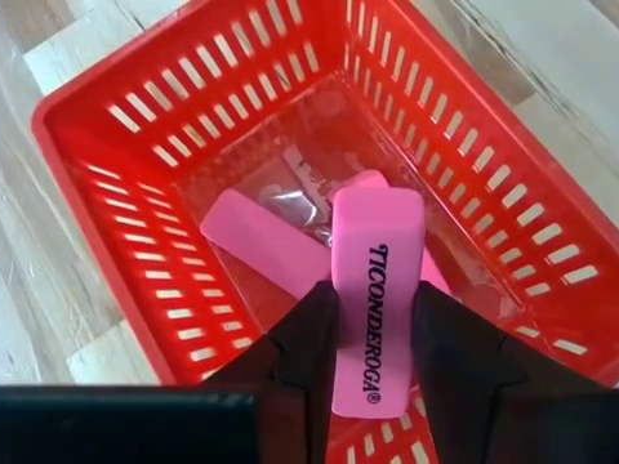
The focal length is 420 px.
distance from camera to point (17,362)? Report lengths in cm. 17.7 cm.
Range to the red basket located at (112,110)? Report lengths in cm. 14.4 cm.
